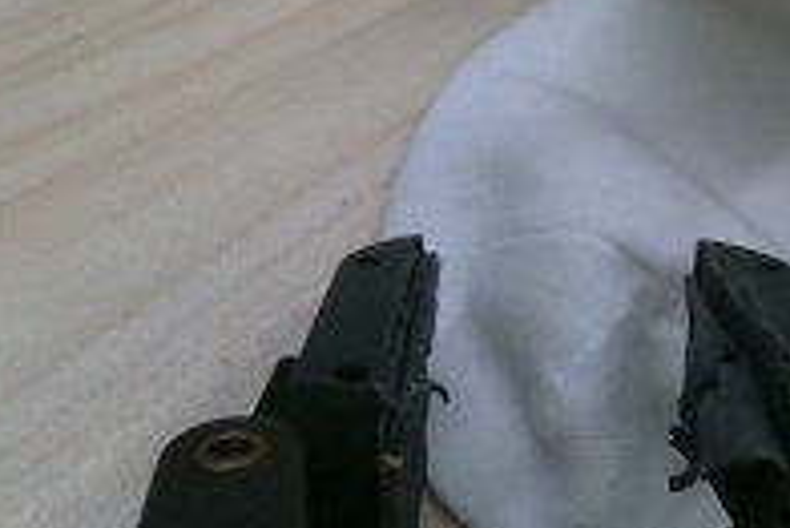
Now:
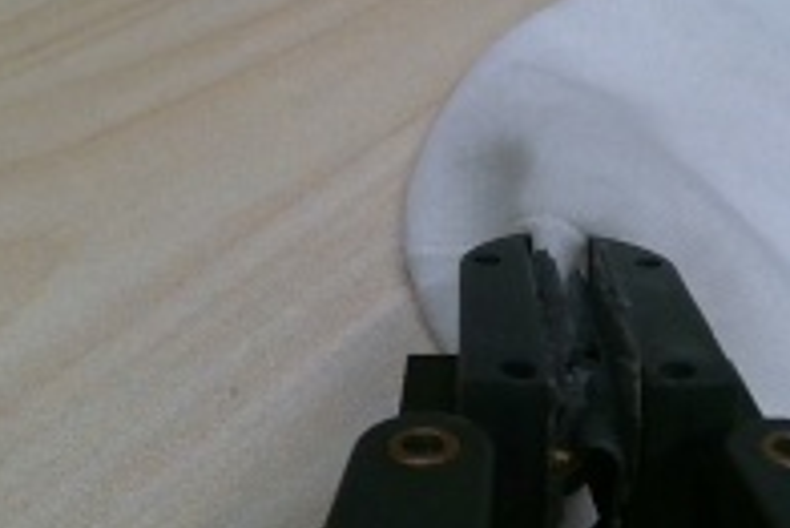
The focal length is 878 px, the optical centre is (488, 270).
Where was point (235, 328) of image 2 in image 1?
[21, 488]
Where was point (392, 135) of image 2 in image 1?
[218, 253]
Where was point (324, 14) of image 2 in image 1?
[150, 112]
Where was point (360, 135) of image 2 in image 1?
[182, 254]
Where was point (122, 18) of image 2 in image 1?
out of view
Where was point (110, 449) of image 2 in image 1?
out of view
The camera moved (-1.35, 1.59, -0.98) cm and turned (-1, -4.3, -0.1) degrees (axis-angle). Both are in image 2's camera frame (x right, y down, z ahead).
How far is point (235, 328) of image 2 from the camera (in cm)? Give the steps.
Match in image 1: (21, 488)
Lens distortion: small
Without the rotation = (21, 488) rotated by (1, 4.3, 0.1) degrees = (104, 464)
Parallax in y = 464 − 328 = 136 px
Pixels from centre = 464 − 270 = 194 px
Depth = (focal length × move down − pixels from centre × move ahead) ÷ parallax = (878 × 1.59 − 194 × (-0.98)) ÷ 136 = (1396.02 − (-190.12)) ÷ 136 = 1586.14 ÷ 136 = 11.7 cm
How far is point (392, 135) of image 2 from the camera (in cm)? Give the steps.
Match in image 1: (218, 253)
Lens distortion: small
Without the rotation = (218, 253) rotated by (1, 4.3, 0.1) degrees = (289, 238)
Parallax in x = 289 − 392 = -103 px
Pixels from centre = 289 − 488 = -199 px
Depth = (focal length × move right − pixels from centre × move ahead) ÷ parallax = (878 × (-1.35) − (-199) × (-0.98)) ÷ (-103) = (-1185.3 − 195.02) ÷ (-103) = -1380.32 ÷ (-103) = 13.4 cm
